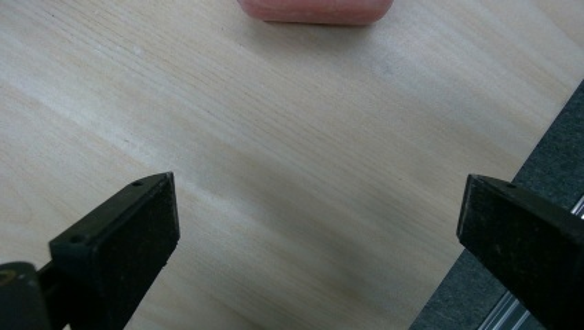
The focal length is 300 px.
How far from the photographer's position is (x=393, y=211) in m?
0.129

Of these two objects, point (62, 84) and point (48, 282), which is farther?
point (62, 84)

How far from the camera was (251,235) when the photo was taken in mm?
134

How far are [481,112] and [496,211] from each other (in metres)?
0.062

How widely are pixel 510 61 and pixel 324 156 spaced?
0.084 m

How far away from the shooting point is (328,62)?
0.123m

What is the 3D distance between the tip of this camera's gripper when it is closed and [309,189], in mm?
18

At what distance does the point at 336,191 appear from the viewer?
12.9 centimetres

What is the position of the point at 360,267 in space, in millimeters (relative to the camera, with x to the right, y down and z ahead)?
(31, 46, 133)

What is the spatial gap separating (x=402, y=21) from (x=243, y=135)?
8.0cm

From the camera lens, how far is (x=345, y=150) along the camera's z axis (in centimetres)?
12.7

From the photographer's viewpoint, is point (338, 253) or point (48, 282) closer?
point (48, 282)

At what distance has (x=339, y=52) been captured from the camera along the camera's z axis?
122 mm

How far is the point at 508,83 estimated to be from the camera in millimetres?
121

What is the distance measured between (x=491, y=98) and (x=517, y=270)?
0.078 meters

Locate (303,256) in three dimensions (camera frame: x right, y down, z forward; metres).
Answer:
(0.005, 0.041, 0.134)

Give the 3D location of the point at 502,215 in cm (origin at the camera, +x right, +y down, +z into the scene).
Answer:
(5.3, 1.3, 7.5)

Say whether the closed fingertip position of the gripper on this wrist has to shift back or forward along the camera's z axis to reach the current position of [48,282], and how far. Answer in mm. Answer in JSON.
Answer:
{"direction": "back", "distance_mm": 56}

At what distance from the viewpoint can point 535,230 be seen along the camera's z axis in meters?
0.066

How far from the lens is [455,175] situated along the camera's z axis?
0.126 metres

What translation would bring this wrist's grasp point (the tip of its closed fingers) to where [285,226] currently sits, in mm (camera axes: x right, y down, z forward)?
(-11, 21, 20)

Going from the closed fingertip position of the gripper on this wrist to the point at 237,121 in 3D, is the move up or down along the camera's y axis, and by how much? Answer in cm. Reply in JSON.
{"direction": "up", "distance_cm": 2.5}

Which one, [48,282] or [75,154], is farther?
[75,154]

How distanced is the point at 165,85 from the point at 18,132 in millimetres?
71

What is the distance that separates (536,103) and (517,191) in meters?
0.070
